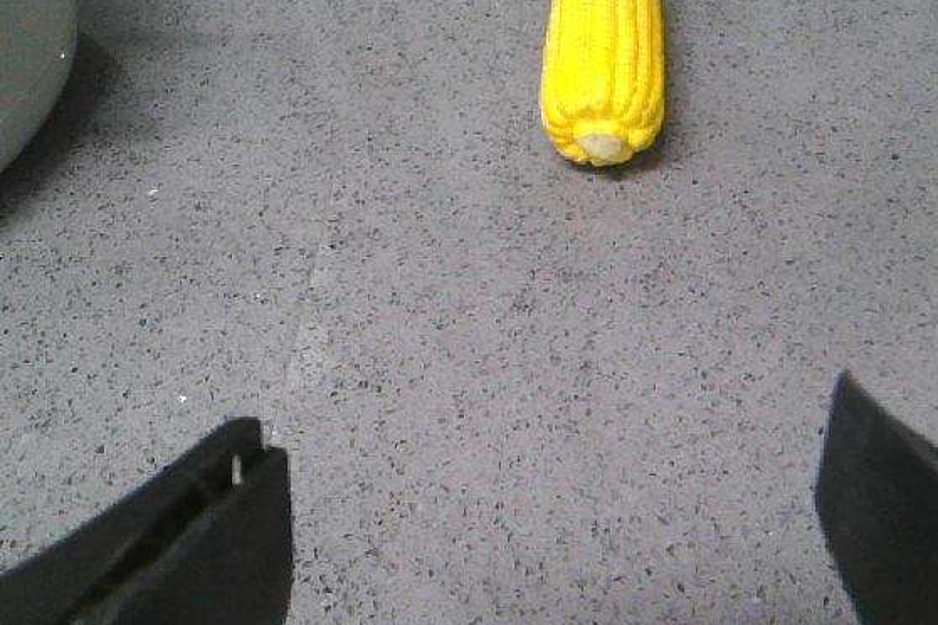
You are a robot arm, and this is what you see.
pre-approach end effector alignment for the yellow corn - Right: 23 mm, up: 18 mm.
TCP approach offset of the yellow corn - 227 mm.
